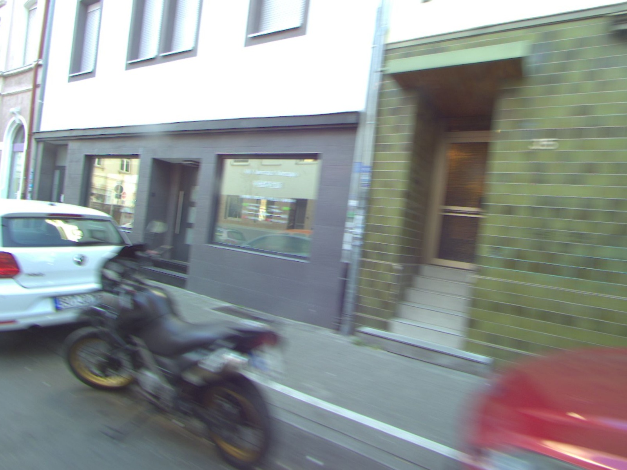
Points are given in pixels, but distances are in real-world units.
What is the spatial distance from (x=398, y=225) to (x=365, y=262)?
2.28 ft

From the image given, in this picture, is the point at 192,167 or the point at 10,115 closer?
the point at 192,167

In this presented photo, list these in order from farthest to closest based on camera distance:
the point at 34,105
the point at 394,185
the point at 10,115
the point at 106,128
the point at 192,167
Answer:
the point at 10,115 → the point at 34,105 → the point at 106,128 → the point at 192,167 → the point at 394,185

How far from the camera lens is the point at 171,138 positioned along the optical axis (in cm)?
796

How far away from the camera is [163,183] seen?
862 centimetres

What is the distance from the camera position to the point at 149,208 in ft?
27.5

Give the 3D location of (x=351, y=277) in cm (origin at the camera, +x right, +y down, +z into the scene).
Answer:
(56, 59, 557)

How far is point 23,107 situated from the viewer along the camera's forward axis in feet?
39.5

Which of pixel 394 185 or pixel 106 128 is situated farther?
pixel 106 128

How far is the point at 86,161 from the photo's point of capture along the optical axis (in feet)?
32.3

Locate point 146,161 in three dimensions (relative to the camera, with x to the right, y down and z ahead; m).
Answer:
(-3.56, -1.52, 8.40)

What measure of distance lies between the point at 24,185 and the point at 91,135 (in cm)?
358

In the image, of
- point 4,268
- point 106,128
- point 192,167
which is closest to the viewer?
point 4,268

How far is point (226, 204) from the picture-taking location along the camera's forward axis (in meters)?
7.69

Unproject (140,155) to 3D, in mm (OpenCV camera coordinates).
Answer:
(-3721, -1644, 8508)

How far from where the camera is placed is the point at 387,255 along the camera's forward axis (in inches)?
211

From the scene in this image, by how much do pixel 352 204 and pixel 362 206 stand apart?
160 mm

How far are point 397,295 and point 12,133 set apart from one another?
13520 mm

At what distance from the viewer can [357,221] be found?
18.2ft

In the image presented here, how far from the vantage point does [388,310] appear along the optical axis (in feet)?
17.3

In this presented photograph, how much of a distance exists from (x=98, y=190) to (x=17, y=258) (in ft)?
21.5

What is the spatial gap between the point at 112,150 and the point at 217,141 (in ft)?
11.2

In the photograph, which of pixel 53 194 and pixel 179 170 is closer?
pixel 179 170
